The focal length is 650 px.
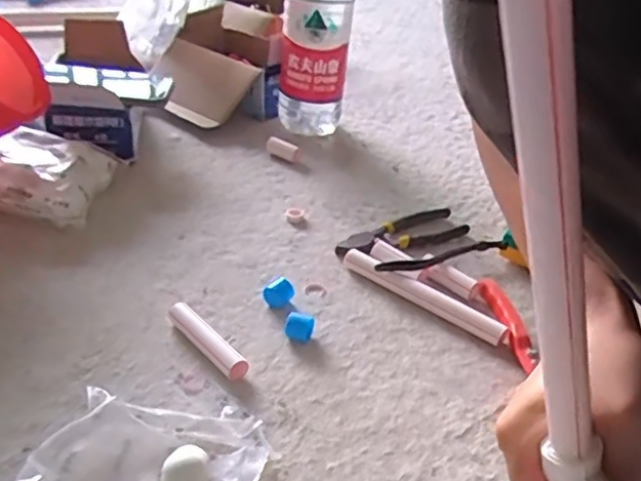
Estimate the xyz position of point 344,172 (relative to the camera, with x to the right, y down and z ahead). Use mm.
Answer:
(31, -82, 845)

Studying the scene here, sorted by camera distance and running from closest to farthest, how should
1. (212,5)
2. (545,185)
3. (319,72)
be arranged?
(545,185) < (319,72) < (212,5)

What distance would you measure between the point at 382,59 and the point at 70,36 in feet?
1.761

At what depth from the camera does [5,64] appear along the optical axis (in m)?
0.786

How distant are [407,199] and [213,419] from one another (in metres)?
0.413

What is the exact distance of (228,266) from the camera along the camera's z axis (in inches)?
26.10

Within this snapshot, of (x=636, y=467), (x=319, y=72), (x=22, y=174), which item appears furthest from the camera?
(x=319, y=72)

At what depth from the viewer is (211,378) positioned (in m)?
0.520

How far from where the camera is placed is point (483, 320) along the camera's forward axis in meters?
0.614

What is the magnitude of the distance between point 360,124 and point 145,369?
567 millimetres

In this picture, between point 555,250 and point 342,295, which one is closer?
point 555,250

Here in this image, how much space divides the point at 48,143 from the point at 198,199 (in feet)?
0.546

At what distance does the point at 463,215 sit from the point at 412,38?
2.185 feet

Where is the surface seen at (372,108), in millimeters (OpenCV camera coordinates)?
(81, -197, 1036)

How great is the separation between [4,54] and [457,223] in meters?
0.549

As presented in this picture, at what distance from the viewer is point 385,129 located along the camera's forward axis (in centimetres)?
98.0

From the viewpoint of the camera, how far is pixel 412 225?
2.426ft

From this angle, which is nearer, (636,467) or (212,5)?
(636,467)

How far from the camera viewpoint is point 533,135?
0.231 meters

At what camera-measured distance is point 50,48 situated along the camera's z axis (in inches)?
42.20

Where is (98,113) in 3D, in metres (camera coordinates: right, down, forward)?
(-0.251, -0.141, 0.773)

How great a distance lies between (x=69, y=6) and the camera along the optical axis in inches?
53.42
